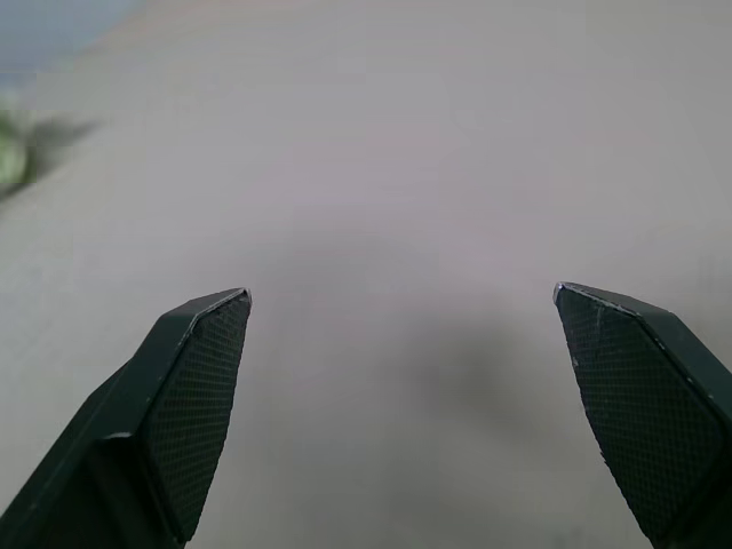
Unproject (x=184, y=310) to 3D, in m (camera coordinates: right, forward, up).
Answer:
(-0.031, 0.079, -0.006)

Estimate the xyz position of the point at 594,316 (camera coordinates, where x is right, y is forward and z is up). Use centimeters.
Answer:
(4.5, 8.5, -0.8)

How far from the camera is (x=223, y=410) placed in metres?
0.08

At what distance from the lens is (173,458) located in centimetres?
6.3

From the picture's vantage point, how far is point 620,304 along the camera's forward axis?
0.08m

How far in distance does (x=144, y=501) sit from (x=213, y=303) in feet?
0.11

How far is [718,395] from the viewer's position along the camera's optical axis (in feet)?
0.19

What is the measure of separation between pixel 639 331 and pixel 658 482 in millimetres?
23

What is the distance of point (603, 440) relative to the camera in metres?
0.08

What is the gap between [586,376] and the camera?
0.09 m

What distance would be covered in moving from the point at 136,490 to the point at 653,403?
0.247 feet

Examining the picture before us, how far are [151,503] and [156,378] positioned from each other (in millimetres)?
17

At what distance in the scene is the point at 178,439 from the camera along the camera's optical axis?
0.214ft

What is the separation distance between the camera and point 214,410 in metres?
0.08

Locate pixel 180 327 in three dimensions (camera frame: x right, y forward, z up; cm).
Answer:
(-2.9, 7.2, -0.9)

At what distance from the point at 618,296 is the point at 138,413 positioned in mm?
84

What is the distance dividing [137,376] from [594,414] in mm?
79

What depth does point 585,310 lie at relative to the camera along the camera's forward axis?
0.292 feet
